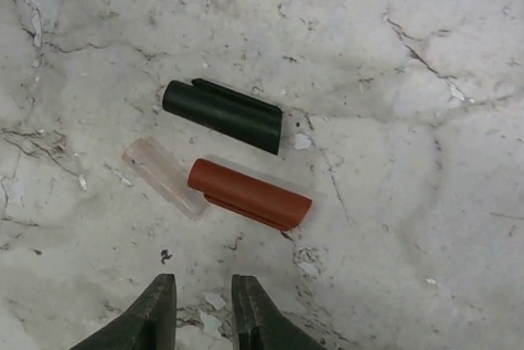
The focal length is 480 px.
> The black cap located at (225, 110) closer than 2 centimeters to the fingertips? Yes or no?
no
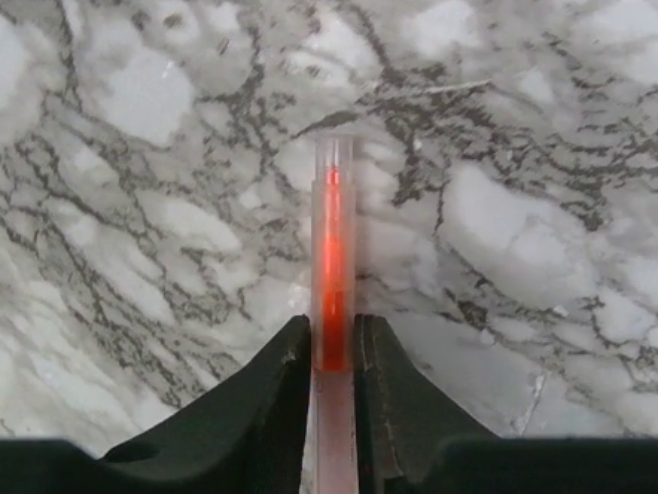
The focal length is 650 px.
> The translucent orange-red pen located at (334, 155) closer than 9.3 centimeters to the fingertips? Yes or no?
yes
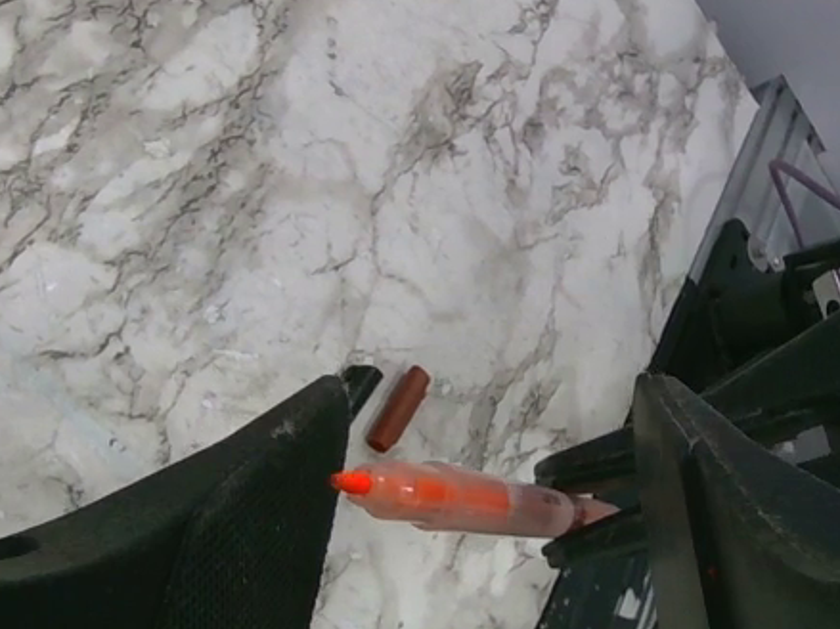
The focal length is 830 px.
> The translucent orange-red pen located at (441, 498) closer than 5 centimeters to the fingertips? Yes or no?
yes
